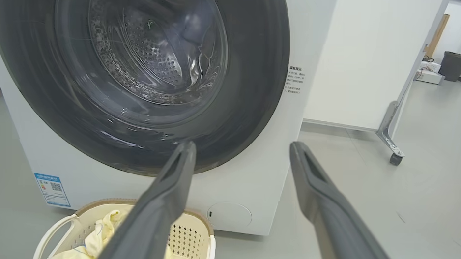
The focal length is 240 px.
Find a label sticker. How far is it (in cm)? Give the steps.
Position in the image: (294, 81)
Edge pixels: (291, 93), (298, 67)
Span in pixels = √((298 - 291)² + (93 - 67)²) = 27 px
Physical span ≈ 4.3 cm
Depth = focal length · physical span / span in pixels = 240 · 4.3 / 27 = 38.2 cm
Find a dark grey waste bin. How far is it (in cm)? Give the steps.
Position in the image: (454, 63)
Edge pixels: (451, 80), (458, 54)
Span in pixels = √((458 - 451)² + (80 - 54)²) = 27 px
Physical span ≈ 27.2 cm
Depth = focal length · physical span / span in pixels = 240 · 27.2 / 27 = 241.8 cm
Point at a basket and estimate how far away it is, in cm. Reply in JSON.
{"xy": [191, 239], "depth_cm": 53.7}
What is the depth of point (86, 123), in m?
0.445
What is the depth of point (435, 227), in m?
0.742
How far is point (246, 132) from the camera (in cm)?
40.3
